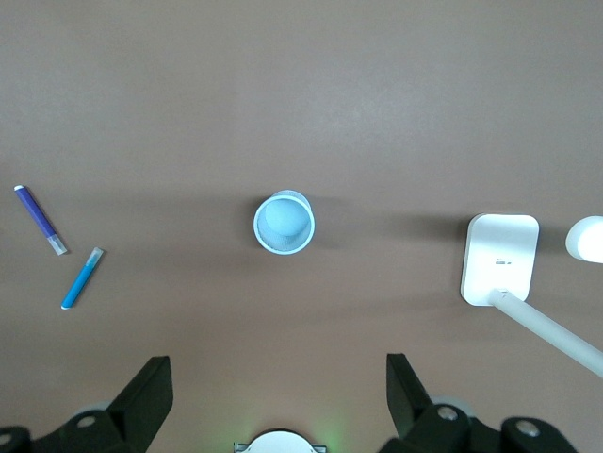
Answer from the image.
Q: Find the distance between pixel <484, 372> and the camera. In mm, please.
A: 704 millimeters
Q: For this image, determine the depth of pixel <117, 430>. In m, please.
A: 0.101 meters
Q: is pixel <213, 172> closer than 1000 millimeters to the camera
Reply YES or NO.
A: YES
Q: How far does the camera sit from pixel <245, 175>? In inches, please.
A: 24.3 inches
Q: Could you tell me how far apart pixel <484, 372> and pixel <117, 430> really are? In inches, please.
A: 29.9 inches
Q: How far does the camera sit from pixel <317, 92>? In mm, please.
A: 589 millimeters
